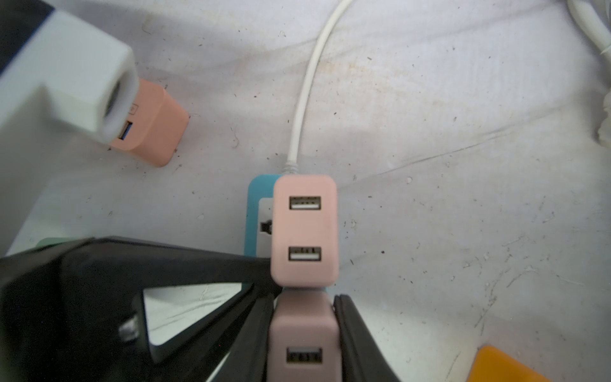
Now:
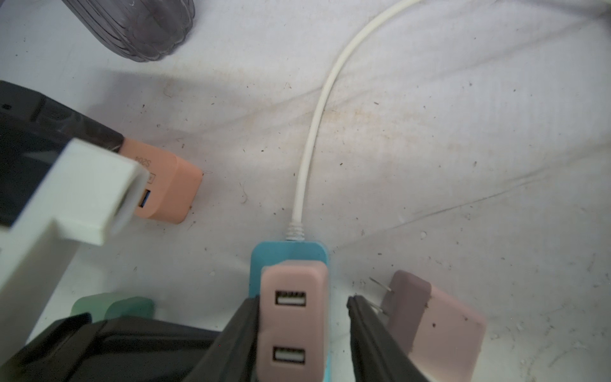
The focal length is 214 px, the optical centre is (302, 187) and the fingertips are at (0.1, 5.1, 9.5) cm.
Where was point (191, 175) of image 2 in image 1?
[178, 114]
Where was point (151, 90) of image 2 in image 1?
[127, 24]
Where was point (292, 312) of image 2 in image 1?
[307, 215]
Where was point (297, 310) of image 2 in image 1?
[312, 213]
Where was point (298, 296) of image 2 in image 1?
[312, 202]
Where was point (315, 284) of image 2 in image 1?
[330, 189]
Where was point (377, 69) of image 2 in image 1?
[371, 26]
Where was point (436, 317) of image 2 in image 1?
[417, 251]
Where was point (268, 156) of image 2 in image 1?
[261, 102]
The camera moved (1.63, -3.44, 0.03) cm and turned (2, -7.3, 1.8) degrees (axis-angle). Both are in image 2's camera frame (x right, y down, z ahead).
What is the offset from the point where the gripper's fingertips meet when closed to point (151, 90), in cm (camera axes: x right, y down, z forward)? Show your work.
In image 1: (127, 24)
Lens distortion: small, but non-square pixels can throw off triangulation
Depth ≈ 22.0 cm
Right of the camera ≈ -15.5 cm
Down from the camera ≈ -9.3 cm
Offset = (right, down, depth) - fingertips = (-15.5, -9.3, 22.0) - (0.1, 5.1, 9.5) = (-15.6, -14.4, 12.5) cm
Between the fingers? no
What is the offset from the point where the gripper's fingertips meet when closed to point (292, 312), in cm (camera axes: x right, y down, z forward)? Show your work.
In image 1: (307, 215)
Lens distortion: small
With the camera's turn undone = (307, 215) rotated by (-2, 7.3, -1.8) degrees = (336, 222)
Shift in y = 222 - 312 = -90 px
Pixels from centre = 222 - 187 = 35 px
Depth = (focal length * move down - pixels from centre * move ahead) / shift = (214 * (-3.44) - 35 * 0.03) / (-90) = (-736.16 - 1.05) / (-90) = -737.21 / (-90) = 8.2 cm
Right of the camera ≈ -0.4 cm
Down from the camera ≈ 4.5 cm
Offset = (right, down, depth) - fingertips = (-0.4, 4.5, 8.2) - (0.1, 5.1, 9.5) = (-0.5, -0.6, -1.3) cm
Between the fingers? maybe
